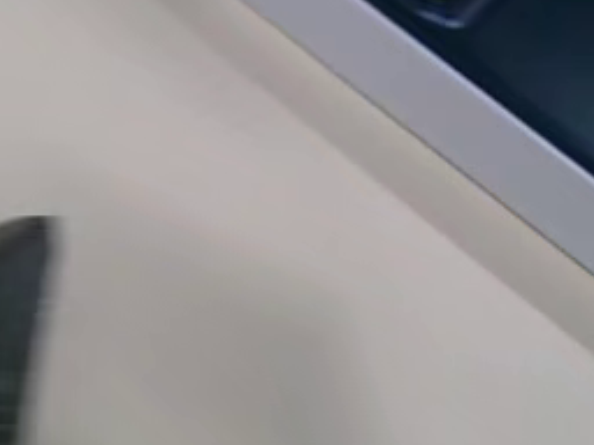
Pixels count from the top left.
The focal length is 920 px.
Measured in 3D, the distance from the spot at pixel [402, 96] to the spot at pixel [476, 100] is 17 millimeters.
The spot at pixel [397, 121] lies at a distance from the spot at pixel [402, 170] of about 14 millimeters.
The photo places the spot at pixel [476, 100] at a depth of 197 millimeters.
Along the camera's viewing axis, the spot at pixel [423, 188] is 200 millimeters out.
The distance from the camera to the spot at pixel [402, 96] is 205 millimeters.
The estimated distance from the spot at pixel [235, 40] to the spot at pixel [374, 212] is 51 millimeters.
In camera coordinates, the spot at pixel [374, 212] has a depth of 191 millimeters.
